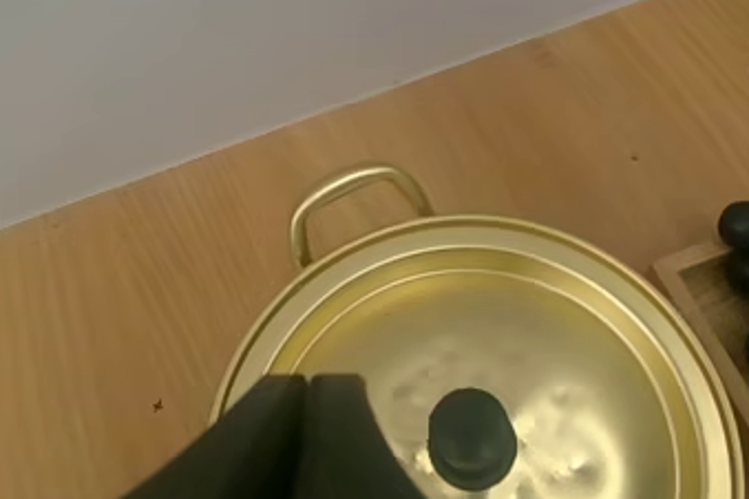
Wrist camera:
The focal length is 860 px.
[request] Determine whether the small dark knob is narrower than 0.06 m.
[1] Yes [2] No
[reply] [1] Yes
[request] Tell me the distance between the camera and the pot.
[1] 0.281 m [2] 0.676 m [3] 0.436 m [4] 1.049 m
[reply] [1] 0.281 m
